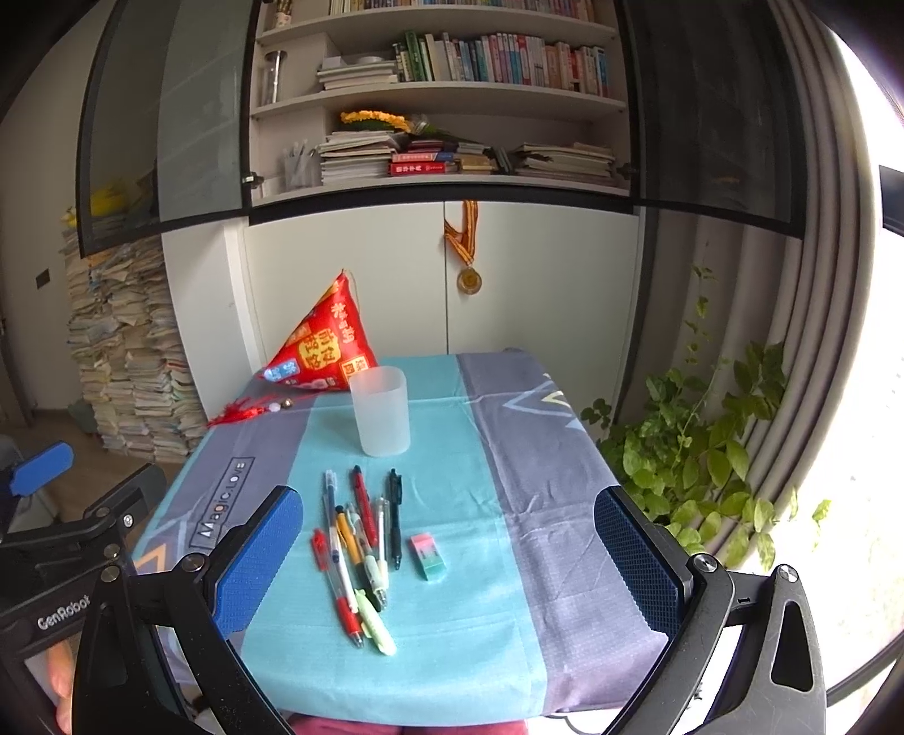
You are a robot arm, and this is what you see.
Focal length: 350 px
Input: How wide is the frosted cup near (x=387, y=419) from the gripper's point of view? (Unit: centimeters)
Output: 6.4 centimeters.
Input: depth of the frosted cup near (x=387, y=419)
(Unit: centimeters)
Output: 41.0 centimeters.
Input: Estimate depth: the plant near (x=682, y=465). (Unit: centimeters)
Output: 55.9 centimeters.
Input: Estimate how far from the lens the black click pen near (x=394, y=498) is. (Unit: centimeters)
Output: 36.3 centimeters.
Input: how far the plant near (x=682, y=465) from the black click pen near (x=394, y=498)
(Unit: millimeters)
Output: 555 millimeters.
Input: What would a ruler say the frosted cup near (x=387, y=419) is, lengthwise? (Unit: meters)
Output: 0.114 meters.
